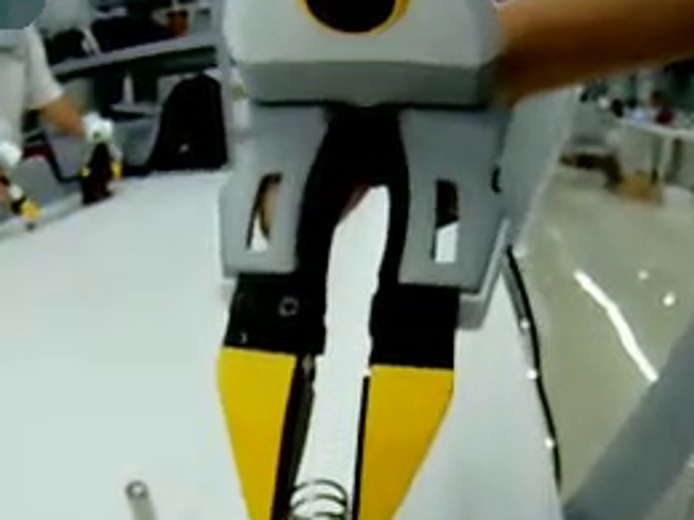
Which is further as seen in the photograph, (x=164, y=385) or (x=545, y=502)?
(x=164, y=385)

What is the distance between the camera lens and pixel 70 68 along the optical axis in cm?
209.1

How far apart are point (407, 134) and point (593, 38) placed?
15.8cm

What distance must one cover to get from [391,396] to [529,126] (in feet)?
3.554

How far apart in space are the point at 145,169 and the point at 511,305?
188.7cm

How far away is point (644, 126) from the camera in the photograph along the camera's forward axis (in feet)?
15.692

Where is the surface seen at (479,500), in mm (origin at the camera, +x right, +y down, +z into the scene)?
(82, 142, 313)

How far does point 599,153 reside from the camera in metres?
5.199

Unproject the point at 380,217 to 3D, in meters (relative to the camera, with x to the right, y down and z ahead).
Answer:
(0.060, -0.078, 1.019)

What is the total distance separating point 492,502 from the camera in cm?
31.0

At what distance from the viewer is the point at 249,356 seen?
0.447ft

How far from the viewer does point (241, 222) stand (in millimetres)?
156

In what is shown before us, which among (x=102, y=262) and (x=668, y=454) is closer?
(x=668, y=454)

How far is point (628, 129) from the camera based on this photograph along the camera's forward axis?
4.922 meters

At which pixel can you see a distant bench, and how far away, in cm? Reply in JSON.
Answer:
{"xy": [148, 236], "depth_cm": 97.9}

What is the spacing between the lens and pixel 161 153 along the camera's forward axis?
85.17 inches

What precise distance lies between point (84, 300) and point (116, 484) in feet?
1.314

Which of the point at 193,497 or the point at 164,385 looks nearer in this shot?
the point at 193,497
